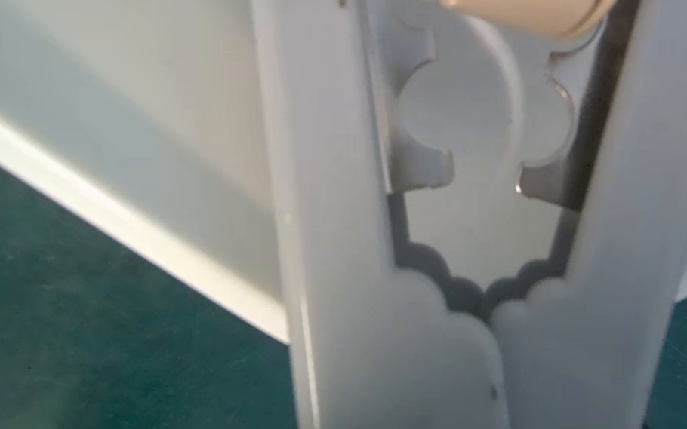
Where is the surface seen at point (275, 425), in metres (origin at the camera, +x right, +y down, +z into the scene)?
(-0.028, 0.088, 0.251)

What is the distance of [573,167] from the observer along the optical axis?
0.077 meters

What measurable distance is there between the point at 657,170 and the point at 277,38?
0.057 metres

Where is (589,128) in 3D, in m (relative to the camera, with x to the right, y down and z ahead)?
(0.039, -0.013, 0.074)

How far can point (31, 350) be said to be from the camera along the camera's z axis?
0.223 m

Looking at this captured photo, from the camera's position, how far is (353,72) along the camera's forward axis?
7.0 cm

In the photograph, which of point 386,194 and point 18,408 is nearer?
point 386,194

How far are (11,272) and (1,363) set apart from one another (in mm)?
48

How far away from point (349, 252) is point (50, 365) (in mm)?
198

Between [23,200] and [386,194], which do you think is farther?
[23,200]

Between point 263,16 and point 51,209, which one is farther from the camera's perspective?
point 51,209

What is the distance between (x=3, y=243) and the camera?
19.2 centimetres

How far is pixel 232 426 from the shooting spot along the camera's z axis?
0.251m

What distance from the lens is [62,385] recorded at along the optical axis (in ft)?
0.772

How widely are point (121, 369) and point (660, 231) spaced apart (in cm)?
21.5

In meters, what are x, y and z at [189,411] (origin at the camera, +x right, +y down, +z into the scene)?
(-0.063, 0.077, 0.245)

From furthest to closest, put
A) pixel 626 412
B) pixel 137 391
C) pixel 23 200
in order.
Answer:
1. pixel 137 391
2. pixel 23 200
3. pixel 626 412

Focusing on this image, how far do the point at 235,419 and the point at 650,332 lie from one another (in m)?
0.212

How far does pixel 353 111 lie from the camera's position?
2.76 inches

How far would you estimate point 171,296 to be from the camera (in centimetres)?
20.4

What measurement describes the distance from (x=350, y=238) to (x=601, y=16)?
46 mm

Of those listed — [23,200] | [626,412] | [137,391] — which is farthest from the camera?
[137,391]

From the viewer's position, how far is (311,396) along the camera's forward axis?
0.243ft
